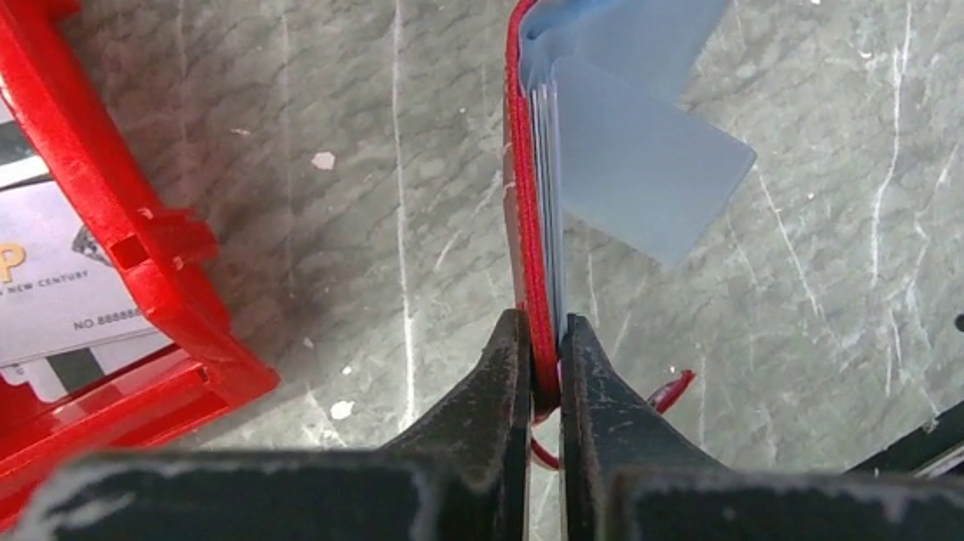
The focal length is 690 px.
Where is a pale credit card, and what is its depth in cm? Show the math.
Location: (63, 297)
Endpoints: (37, 184), (76, 347)
Apparent size = sqrt((76 - 37)^2 + (347 - 184)^2) = 168 px
Real size ≈ 5.4 cm
Depth = focal length * real size / apparent size = 690 * 5.4 / 168 = 22.2 cm
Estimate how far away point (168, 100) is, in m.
0.239
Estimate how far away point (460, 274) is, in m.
0.270
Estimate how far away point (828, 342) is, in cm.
31.7
